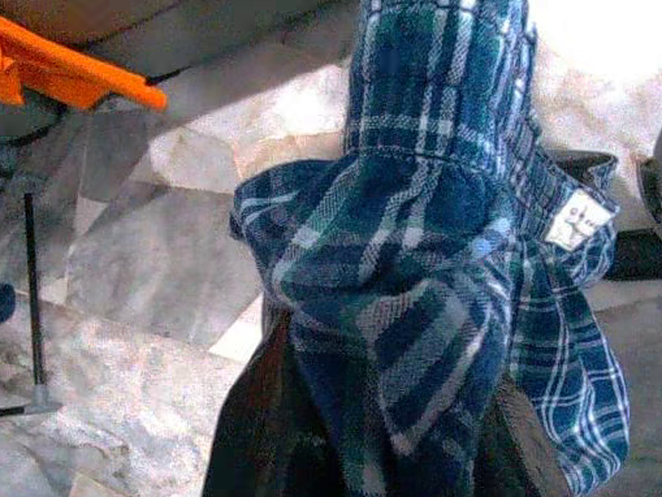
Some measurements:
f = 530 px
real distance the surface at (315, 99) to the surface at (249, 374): 37.5 in
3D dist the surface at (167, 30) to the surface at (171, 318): 20.6 in
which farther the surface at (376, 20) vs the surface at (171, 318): the surface at (171, 318)
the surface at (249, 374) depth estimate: 2.8 in
